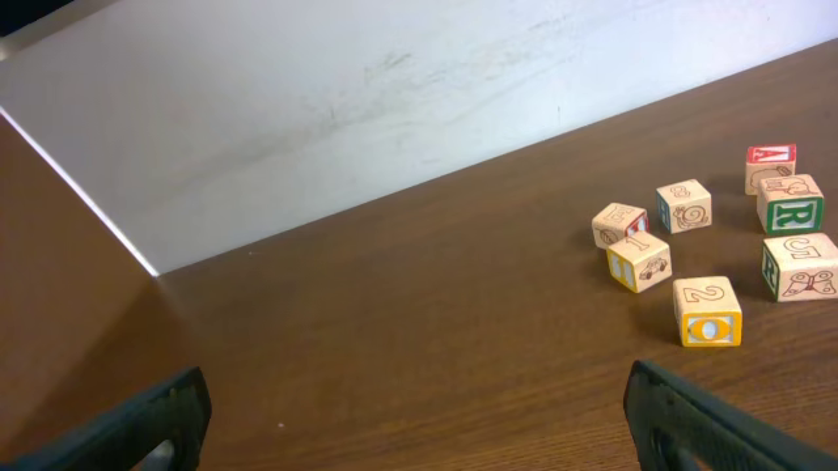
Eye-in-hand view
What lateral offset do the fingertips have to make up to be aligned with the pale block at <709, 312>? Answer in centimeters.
right: 16.6cm
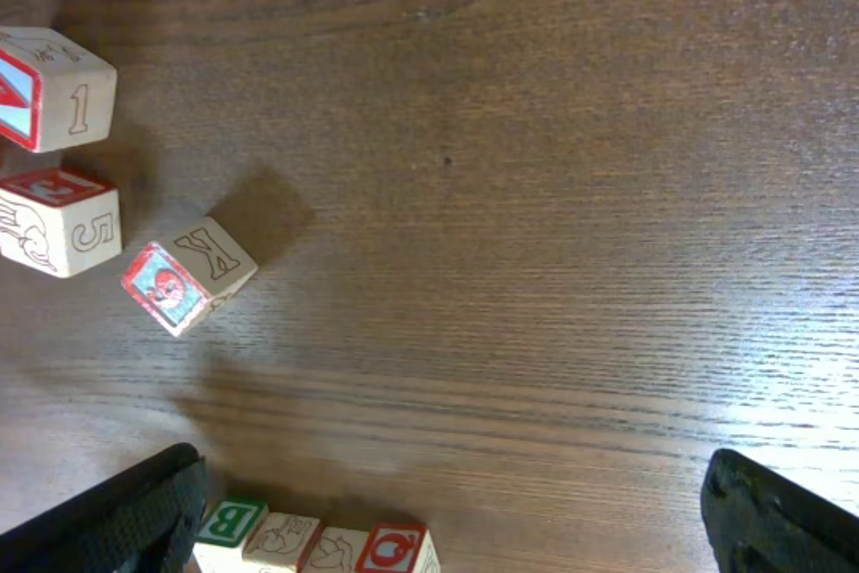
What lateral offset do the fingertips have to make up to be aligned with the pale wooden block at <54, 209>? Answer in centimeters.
left: 14.6cm
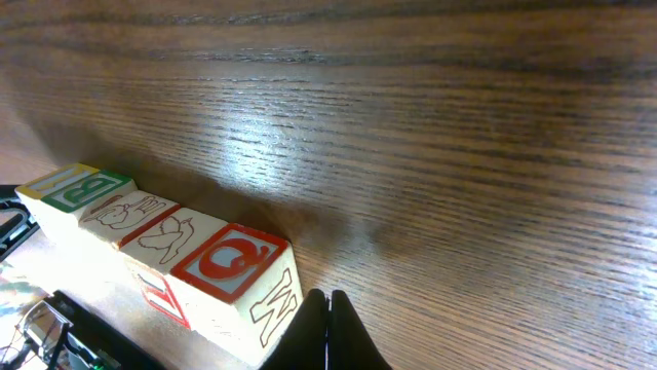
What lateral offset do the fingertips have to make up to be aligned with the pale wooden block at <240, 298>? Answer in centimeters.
left: 2.4cm
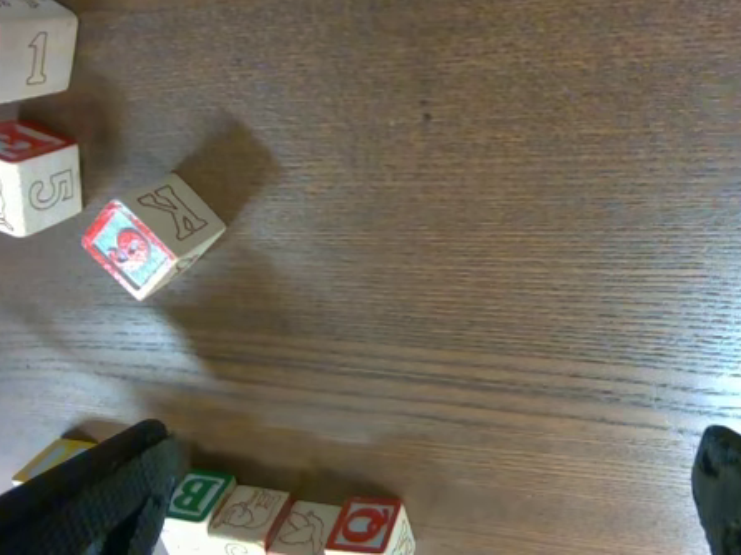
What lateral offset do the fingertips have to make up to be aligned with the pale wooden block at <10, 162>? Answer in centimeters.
left: 14.7cm
